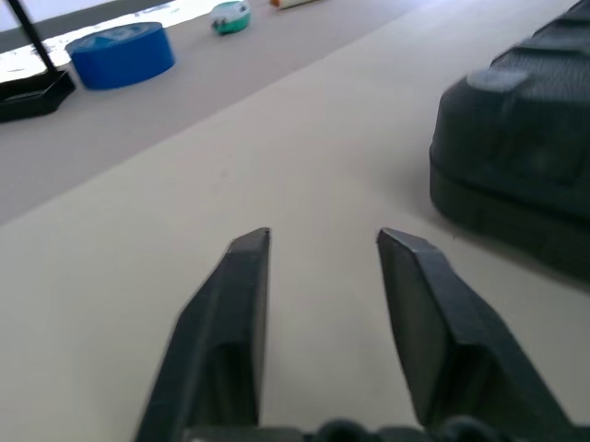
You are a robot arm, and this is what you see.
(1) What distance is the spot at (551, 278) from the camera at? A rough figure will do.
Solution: About 5 inches from the camera.
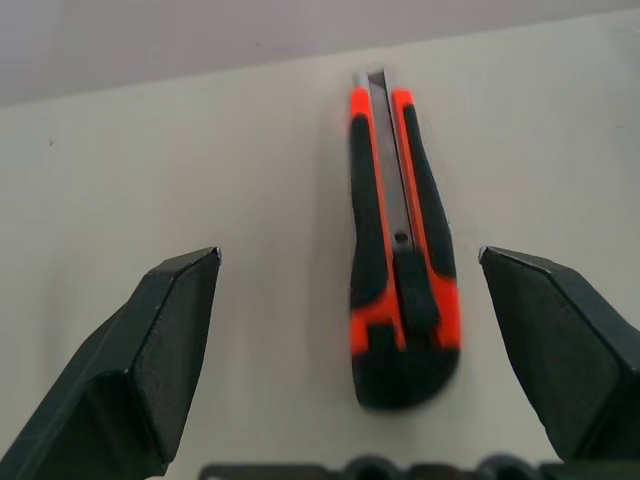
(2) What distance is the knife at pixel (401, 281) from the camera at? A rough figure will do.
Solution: About 5 inches from the camera.
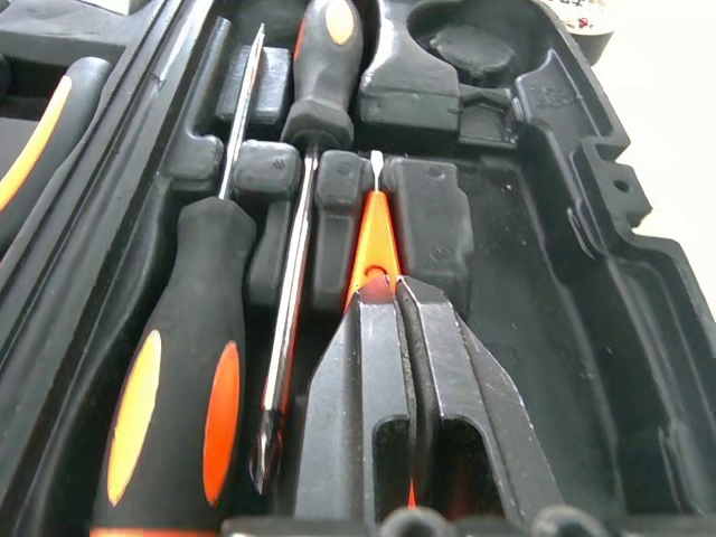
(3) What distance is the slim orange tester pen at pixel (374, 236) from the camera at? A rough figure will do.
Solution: About 4 inches from the camera.
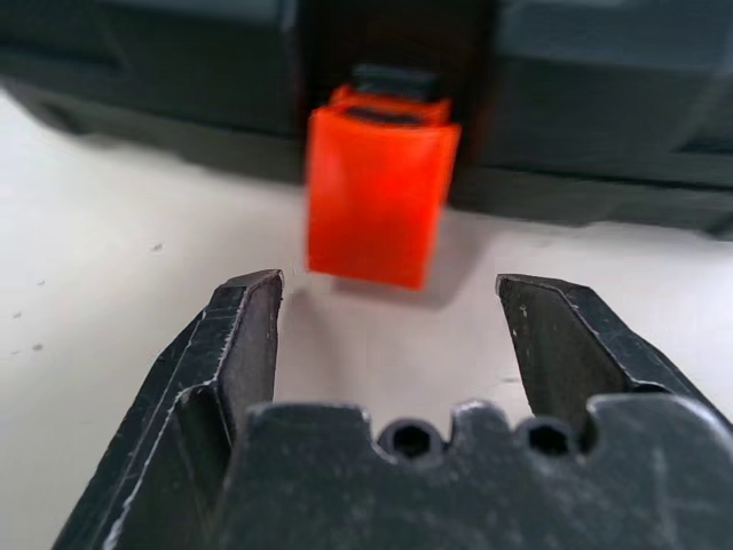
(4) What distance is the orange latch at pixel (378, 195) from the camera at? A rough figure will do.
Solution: About 4 inches from the camera.
